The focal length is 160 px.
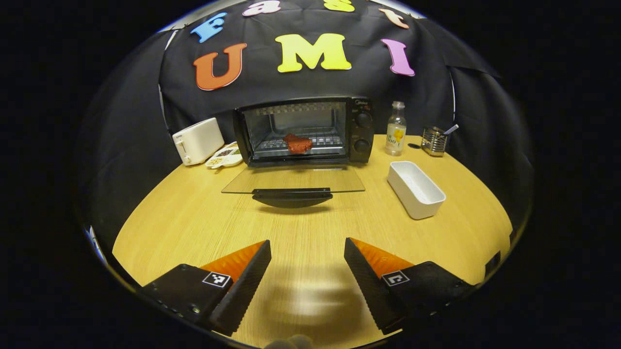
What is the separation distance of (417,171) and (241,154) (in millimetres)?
428

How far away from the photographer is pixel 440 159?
1.238 feet

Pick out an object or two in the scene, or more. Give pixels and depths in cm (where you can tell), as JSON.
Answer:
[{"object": "white rectangular dish", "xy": [415, 189]}, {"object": "wire holder", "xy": [433, 141]}, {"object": "dark handle", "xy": [292, 195], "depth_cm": 25.2}, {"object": "bottle", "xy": [396, 130], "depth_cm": 36.0}, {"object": "white toaster", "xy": [197, 140], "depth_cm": 44.3}, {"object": "black electric oven", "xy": [303, 130], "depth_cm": 51.6}]

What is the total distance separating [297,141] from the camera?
0.38 meters

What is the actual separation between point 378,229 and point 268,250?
170 millimetres

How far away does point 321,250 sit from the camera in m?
0.19

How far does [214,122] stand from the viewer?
1.776 ft

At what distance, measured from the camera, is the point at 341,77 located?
1.753 ft

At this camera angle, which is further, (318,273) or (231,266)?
(318,273)

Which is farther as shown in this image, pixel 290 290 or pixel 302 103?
pixel 302 103

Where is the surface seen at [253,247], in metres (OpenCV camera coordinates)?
(-0.051, 0.071, 0.119)

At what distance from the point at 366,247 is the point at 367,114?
0.29 metres

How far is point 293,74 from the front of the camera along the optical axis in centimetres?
52.8

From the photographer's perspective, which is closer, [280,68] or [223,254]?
[223,254]

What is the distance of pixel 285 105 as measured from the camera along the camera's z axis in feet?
0.97

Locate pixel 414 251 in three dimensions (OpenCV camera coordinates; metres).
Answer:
(0.154, 0.122, 0.164)

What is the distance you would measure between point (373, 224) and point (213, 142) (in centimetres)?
65.5

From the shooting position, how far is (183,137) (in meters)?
0.39
